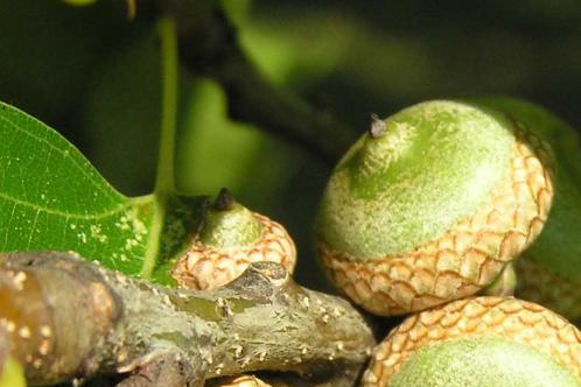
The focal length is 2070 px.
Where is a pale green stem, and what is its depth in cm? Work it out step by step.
Pixel: (162, 145)
Opposite edges: (147, 275), (170, 19)
Size in pixels = √((170 - 147)² + (275 - 19)²) = 257 px
True size ≈ 1.7 cm
Distance = focal length × true size / size in pixels = 2070 × 1.7 / 257 = 13.7 cm
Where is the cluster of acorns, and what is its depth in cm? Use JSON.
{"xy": [445, 367], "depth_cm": 12.3}
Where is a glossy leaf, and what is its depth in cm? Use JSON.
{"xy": [2, 168], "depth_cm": 12.6}
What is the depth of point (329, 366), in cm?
12.9
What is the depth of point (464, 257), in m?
0.127
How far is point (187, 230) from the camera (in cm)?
13.1
